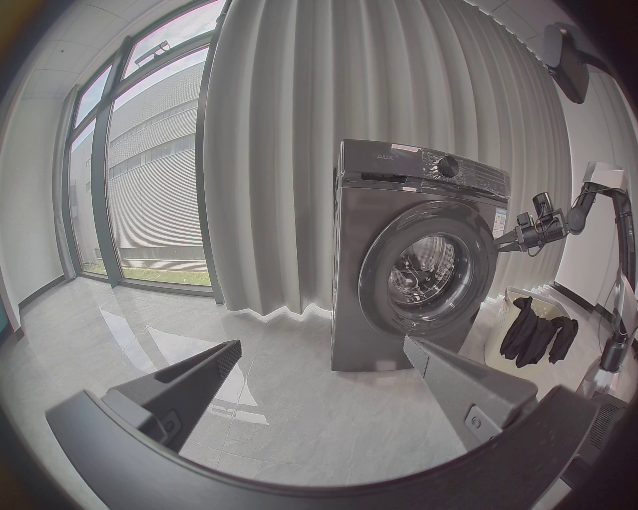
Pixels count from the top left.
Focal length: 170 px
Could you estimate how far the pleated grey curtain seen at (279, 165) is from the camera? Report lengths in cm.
76.9 cm
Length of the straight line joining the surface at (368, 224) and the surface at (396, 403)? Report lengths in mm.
665 mm
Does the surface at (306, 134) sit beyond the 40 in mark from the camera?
no
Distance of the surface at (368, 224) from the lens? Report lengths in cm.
44.5 cm
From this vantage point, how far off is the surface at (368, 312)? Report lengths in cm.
49.1 cm
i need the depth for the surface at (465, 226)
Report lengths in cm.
40.5 cm
